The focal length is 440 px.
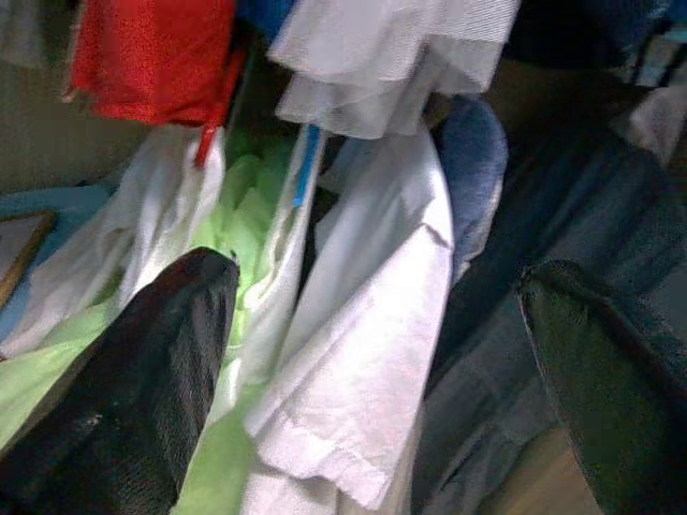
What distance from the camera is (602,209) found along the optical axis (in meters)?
0.418

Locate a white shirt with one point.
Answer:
[365,343]

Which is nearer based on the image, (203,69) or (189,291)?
(189,291)

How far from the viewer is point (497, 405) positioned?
47.6 centimetres

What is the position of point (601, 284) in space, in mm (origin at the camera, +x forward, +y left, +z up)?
(81, -48, -6)

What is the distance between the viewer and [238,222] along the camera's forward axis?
0.318 meters

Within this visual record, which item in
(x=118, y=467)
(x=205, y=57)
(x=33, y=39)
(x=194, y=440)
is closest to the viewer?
(x=118, y=467)

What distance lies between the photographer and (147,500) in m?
0.064

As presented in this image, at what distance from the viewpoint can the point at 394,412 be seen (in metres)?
0.232

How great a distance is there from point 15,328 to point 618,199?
2.254ft

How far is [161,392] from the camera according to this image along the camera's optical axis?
6.4 cm

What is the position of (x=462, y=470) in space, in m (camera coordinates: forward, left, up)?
(0.497, -0.137, -0.249)

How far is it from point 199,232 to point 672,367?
10.80 inches

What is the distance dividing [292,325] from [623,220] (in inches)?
12.92

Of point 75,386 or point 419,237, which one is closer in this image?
point 75,386

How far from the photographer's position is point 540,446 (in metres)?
0.458

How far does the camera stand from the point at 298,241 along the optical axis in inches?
12.43

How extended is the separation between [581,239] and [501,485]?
286 millimetres
